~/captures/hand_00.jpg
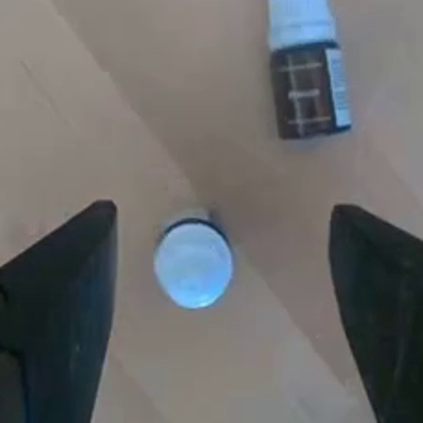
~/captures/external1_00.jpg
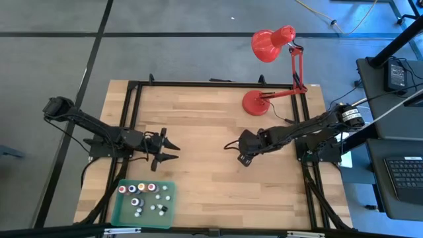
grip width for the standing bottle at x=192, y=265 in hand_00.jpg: 1.8 centimetres
